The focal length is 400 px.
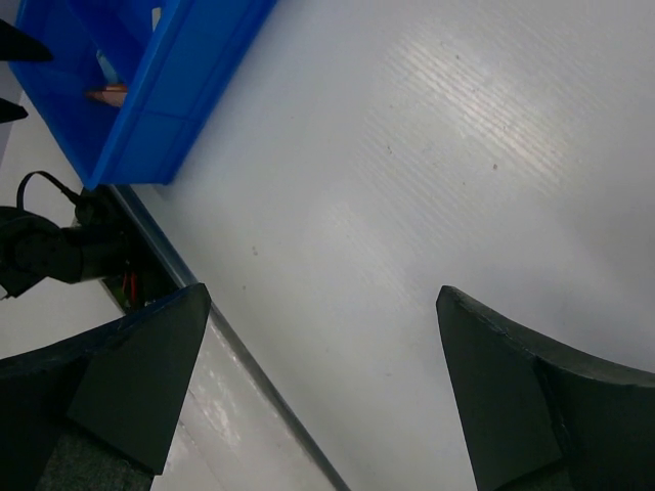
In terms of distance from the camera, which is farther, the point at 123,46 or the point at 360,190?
the point at 123,46

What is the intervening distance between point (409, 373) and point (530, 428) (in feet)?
0.800

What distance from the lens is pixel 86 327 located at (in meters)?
0.559

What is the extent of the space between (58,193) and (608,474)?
65.9cm

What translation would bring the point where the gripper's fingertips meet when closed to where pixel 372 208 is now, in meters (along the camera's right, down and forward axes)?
(0.033, -0.046, 0.164)

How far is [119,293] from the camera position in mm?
499

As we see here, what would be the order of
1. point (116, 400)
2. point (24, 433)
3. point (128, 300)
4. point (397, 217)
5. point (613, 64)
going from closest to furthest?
point (24, 433) < point (116, 400) < point (613, 64) < point (397, 217) < point (128, 300)

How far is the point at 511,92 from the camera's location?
0.254 meters

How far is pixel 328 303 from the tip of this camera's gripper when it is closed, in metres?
0.198

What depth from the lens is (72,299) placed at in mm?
570

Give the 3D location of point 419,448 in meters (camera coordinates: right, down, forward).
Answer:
(0.065, 0.163, 0.316)

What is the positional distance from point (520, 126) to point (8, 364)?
10.66 inches

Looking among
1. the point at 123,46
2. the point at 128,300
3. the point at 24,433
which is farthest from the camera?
the point at 128,300

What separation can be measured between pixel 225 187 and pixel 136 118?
0.318ft

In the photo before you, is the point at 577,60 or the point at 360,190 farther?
the point at 360,190

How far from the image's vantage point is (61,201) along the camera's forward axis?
21.68 inches

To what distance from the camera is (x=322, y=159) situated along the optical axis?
33.1 cm

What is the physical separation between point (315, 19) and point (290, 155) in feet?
0.361

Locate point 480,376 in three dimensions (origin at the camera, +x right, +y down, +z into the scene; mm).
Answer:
(38, 35, 105)

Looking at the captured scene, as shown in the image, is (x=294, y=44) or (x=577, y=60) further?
(x=294, y=44)

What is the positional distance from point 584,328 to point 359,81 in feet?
0.759

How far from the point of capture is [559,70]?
239mm

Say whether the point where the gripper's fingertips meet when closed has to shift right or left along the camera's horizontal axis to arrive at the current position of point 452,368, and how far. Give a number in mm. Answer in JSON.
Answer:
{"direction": "right", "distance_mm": 44}

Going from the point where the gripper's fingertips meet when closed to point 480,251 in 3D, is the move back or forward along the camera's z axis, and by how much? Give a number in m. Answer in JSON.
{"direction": "forward", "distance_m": 0.126}

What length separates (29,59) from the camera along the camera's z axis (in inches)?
12.38

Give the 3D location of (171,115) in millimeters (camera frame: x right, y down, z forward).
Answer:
(-148, -114, 357)

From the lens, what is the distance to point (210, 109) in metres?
0.384
